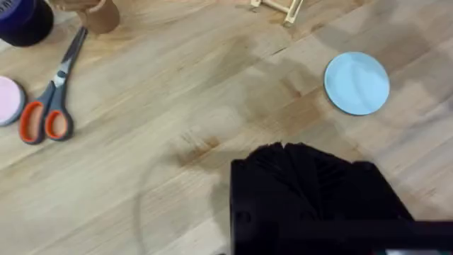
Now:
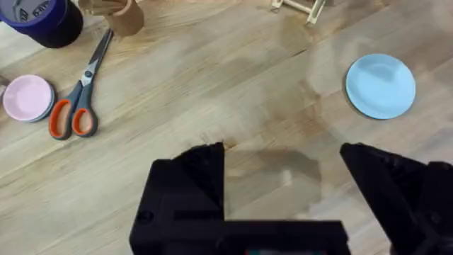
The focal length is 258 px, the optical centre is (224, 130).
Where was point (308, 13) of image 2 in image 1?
[286, 13]
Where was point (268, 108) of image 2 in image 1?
[250, 106]
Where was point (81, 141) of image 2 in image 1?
[56, 145]
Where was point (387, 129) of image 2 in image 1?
[364, 125]
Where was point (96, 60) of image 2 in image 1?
[69, 59]
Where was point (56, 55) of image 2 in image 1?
[24, 54]
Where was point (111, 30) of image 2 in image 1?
[84, 28]
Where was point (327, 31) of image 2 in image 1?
[305, 30]
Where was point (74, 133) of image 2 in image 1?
[47, 137]
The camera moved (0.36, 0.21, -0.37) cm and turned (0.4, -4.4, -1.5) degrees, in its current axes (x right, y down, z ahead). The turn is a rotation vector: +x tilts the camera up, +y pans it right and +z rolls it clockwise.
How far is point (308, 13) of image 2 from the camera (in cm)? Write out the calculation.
Match in image 1: (286, 13)
Lens distortion: small
Without the rotation = (286, 13) rotated by (-0.4, 4.4, 1.5) degrees = (310, 15)
Disparity in x = 310 - 308 = 2 px, too small to triangulate
Depth by eye ≈ 46.5 cm
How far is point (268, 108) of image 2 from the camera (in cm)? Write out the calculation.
Match in image 1: (250, 106)
Lens distortion: small
Without the rotation = (250, 106) rotated by (-0.4, 4.4, 1.5) degrees = (271, 109)
Disparity in x = 271 - 268 = 3 px, too small to triangulate
Depth by eye ≈ 43.7 cm
